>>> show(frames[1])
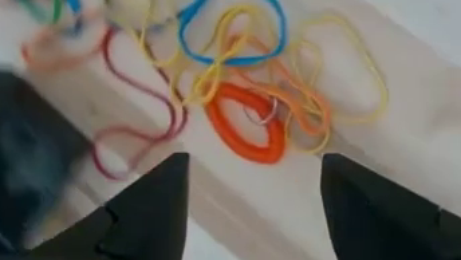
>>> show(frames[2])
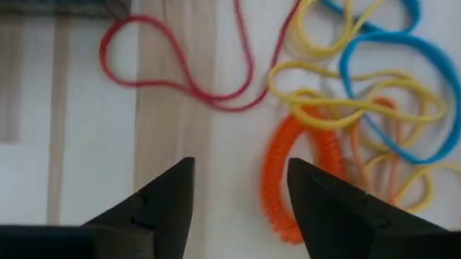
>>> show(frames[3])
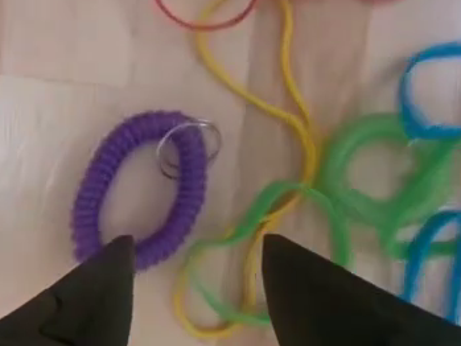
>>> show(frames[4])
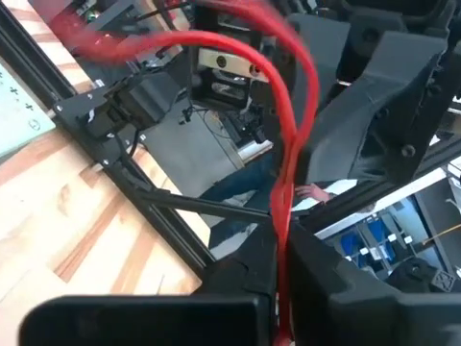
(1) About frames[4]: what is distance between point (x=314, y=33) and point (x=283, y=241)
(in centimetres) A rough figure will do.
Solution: Looks like 9 cm.
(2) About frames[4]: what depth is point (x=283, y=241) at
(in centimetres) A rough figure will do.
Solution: Its depth is about 9 cm.
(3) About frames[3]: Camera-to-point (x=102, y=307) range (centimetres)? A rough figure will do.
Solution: Around 7 cm.
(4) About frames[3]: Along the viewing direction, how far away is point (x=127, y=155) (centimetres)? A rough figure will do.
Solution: That's 15 cm.
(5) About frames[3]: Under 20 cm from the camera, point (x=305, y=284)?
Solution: Yes
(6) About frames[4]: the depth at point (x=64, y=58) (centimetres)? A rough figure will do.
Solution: 64 cm, roughly.
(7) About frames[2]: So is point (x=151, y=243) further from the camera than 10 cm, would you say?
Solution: No
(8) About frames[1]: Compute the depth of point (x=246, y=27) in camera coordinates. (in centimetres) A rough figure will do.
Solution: I'd say 26 cm.
